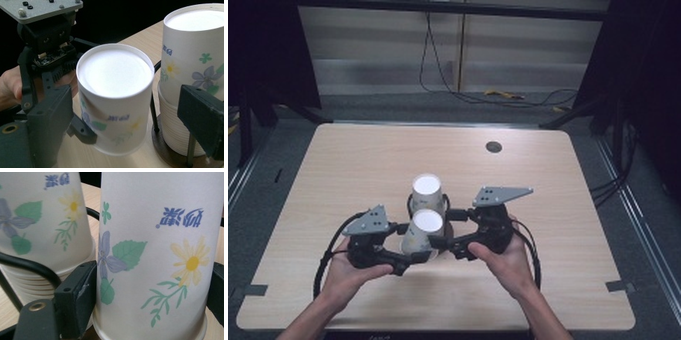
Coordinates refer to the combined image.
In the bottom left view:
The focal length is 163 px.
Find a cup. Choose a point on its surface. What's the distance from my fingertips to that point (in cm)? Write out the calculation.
Where the fingertips would meet: at (147, 271), depth ≈ 11.4 cm
Cup: at (154, 264), depth ≈ 5.4 cm
Ahead = object depth − fingertip depth = 5.4 − 11.4 = -6.0 cm
Right of the fingertips ≈ -0.3 cm
Down from the fingertips ≈ -0.6 cm
Straight-line distance = √(ahead² + right² + down²) = √((-6.0)² + (-0.3)² + (-0.6)²) = 6.0 cm
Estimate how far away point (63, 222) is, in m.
0.099
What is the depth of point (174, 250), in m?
0.053
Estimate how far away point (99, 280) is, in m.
0.070
